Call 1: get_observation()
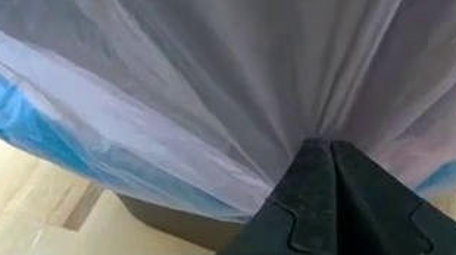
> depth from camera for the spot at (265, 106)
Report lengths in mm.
approx. 114 millimeters
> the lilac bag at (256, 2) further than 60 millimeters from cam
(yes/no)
yes
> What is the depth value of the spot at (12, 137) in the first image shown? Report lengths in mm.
approx. 142 millimeters
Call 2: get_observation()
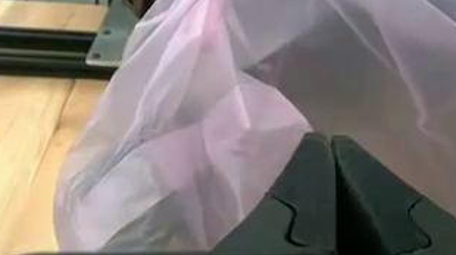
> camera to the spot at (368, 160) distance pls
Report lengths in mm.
approx. 89 millimeters
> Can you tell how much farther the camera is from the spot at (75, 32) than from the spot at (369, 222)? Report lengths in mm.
approx. 476 millimeters
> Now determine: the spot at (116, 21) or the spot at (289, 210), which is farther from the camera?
the spot at (116, 21)
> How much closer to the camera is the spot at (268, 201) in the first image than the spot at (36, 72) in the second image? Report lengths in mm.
439 millimeters
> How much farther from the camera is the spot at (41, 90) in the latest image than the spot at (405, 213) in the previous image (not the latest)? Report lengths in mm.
431 millimeters
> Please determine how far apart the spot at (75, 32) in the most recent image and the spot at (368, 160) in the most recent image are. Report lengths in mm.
approx. 508 millimeters
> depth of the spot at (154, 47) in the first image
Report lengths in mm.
approx. 115 millimeters
